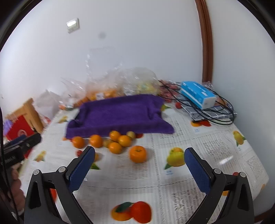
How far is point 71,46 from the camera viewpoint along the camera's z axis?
0.456 meters

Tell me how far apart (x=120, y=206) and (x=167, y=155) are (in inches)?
6.64

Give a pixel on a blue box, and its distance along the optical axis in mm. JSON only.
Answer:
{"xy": [197, 94], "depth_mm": 364}

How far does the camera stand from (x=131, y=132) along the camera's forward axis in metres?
0.310

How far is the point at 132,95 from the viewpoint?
477 mm

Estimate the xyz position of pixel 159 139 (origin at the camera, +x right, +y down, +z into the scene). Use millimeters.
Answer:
(57, 65, 301)

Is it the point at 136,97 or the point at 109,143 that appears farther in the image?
the point at 136,97

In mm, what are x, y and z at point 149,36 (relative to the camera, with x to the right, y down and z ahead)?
(53, -450, 465)

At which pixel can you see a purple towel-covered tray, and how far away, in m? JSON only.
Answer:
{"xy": [117, 113], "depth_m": 0.427}

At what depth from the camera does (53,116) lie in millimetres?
565

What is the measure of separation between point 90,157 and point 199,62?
734mm

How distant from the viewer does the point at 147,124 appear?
313 millimetres

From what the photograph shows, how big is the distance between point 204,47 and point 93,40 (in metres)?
0.671

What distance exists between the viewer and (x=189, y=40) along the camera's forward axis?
0.459 m

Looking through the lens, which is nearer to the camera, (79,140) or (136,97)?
(79,140)

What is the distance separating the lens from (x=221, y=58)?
15.17 inches

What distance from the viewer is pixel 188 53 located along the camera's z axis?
51.3 cm

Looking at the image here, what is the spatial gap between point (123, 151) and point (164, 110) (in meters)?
0.229

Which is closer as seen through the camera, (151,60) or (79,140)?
(79,140)
